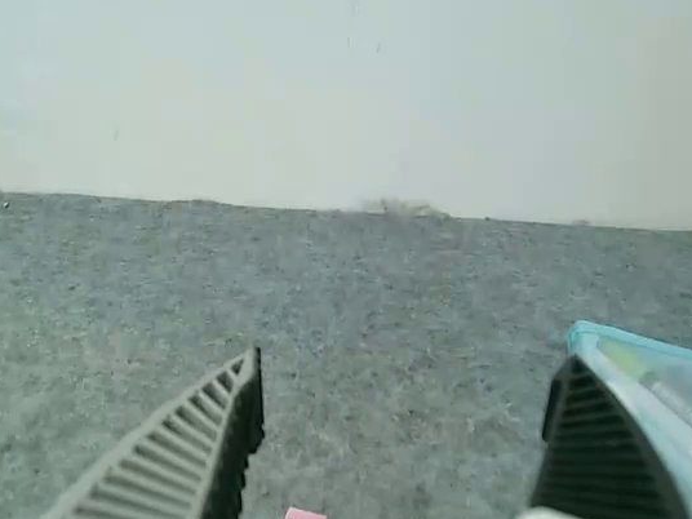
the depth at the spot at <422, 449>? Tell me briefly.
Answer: Around 9.8 in.
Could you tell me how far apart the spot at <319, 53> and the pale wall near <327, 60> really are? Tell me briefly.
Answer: Estimated: 0.3 in.
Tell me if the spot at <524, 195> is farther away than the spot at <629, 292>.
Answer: Yes.
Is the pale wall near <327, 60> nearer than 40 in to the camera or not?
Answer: Yes.
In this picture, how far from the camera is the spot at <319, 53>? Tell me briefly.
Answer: 16.9 in from the camera.
